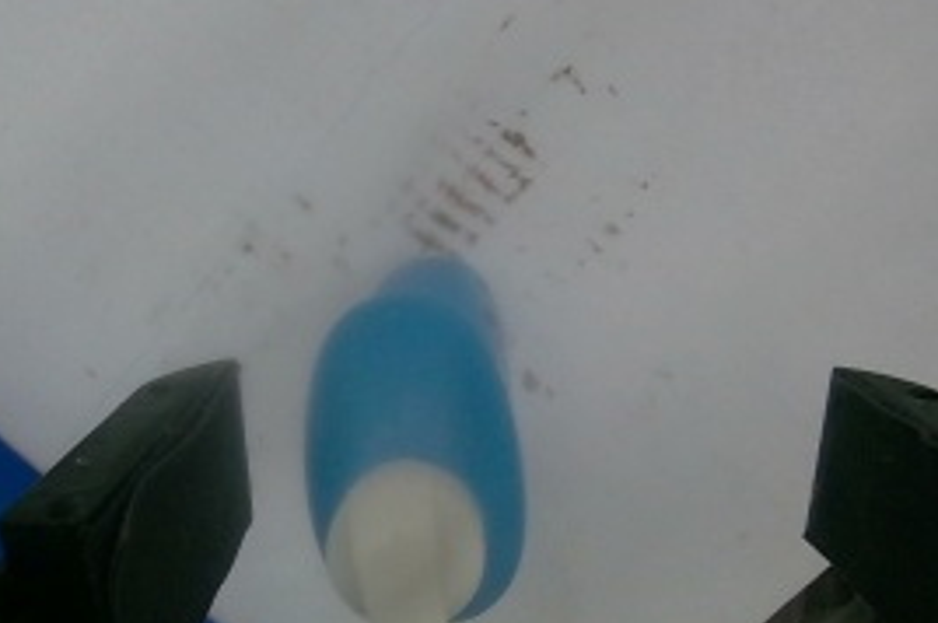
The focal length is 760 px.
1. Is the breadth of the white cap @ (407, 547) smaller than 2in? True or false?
true
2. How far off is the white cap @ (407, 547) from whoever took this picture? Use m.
0.150m
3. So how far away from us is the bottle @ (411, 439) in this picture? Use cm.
17.0cm
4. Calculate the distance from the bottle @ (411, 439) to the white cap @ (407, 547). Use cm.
2.8cm
